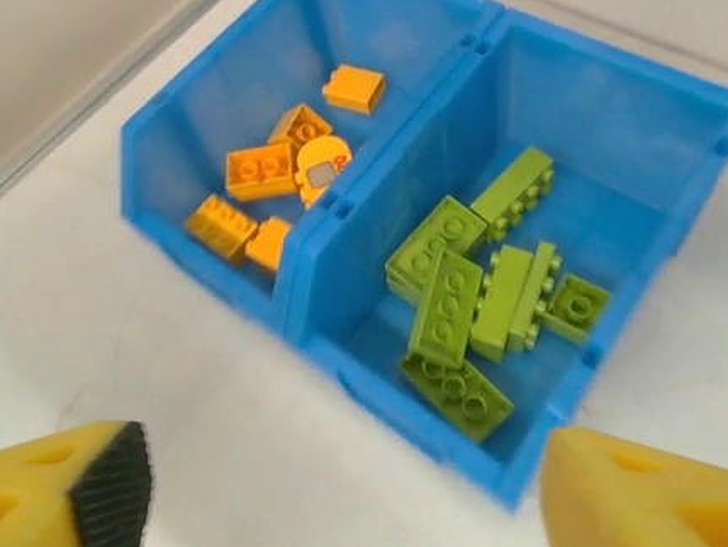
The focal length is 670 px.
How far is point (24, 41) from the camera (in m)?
0.602
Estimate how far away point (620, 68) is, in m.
0.378
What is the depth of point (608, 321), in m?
0.301
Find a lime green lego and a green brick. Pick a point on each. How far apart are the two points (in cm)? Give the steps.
Lime green lego: pixel (464, 394), depth: about 38.6 cm
Green brick: pixel (445, 310), depth: about 39.6 cm
Difference across the image: about 4.9 cm
Depth difference = 39.6 - 38.6 = 1.0 cm
Straight-line distance = sqrt(difference across the image^2 + depth difference^2) = sqrt(4.9^2 + 1.0^2) = 5.0 cm
